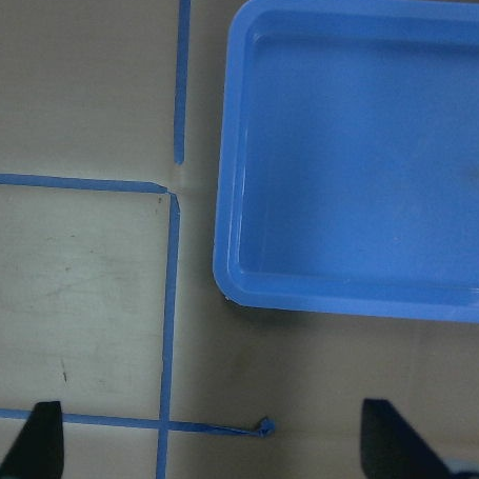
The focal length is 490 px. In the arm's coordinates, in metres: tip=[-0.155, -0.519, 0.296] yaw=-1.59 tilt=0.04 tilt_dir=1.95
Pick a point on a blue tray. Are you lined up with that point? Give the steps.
Blue tray: at (364, 181)
Where the gripper would land: (203, 248)
Gap right in the picture: about 0.150 m
Gap up in the picture: about 0.061 m
Picture right, in the arm's axes = (cos(yaw), sin(yaw)) = (cos(-1.59), sin(-1.59)) = (-0.019, -1.000)
Picture up, in the arm's axes = (-sin(yaw), cos(yaw)) = (1.000, -0.019)
Move = gap right * picture right + gap up * picture up = 0.150 * (-0.019, -1.000) + 0.061 * (1.000, -0.019) = (0.058, -0.151) m
New position = tip + move = (-0.155, -0.519) + (0.058, -0.151) = (-0.097, -0.670) m
Length of the move = sqrt(0.058^2 + (-0.151)^2) = 0.162 m
Lined up (within 0.02 m)? 0.162 >= 0.02, so no
